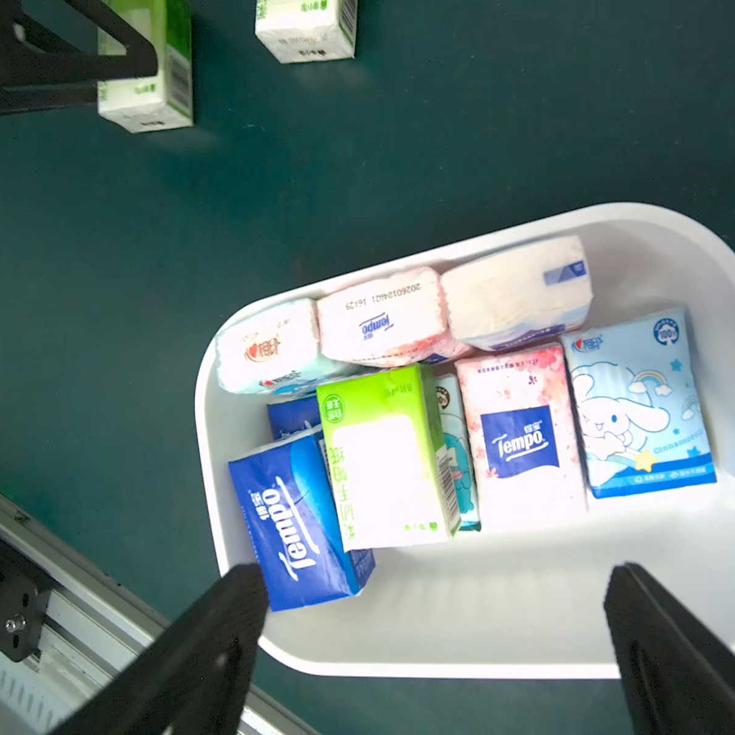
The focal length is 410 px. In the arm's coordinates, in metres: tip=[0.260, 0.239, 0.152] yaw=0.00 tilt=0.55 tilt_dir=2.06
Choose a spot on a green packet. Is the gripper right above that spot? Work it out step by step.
Green packet: pixel (379, 411)
Spot straight below the gripper: (492, 479)
Offset right in the picture: about -0.047 m
Offset up in the picture: about 0.032 m
Picture right, in the arm's axes = (cos(yaw), sin(yaw)) = (cos(0.00), sin(0.00)) = (1.000, 0.000)
Picture up, in the arm's axes = (-sin(yaw), cos(yaw)) = (0.000, 1.000)
Move = offset right * picture right + offset up * picture up = -0.047 * (1.000, 0.000) + 0.032 * (0.000, 1.000) = (-0.047, 0.032) m
New position = tip + move = (0.260, 0.239) + (-0.047, 0.032) = (0.213, 0.271) m
Length of the move = sqrt((-0.047)^2 + 0.032^2) = 0.057 m
Lined up (within 0.02 m)? 0.057 >= 0.02, so no
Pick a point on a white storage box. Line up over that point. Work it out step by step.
White storage box: pixel (485, 606)
Spot straight below the gripper: (492, 479)
Offset right in the picture: about -0.004 m
Offset up in the picture: about -0.062 m
Picture right, in the arm's axes = (cos(yaw), sin(yaw)) = (cos(0.00), sin(0.00)) = (1.000, 0.000)
Picture up, in the arm's axes = (-sin(yaw), cos(yaw)) = (0.000, 1.000)
Move = offset right * picture right + offset up * picture up = -0.004 * (1.000, 0.000) + (-0.062) * (0.000, 1.000) = (-0.004, -0.062) m
New position = tip + move = (0.260, 0.239) + (-0.004, -0.062) = (0.256, 0.177) m
Length of the move = sqrt((-0.004)^2 + (-0.062)^2) = 0.062 m
Lined up already (within 0.02 m)? 0.062 >= 0.02, so no
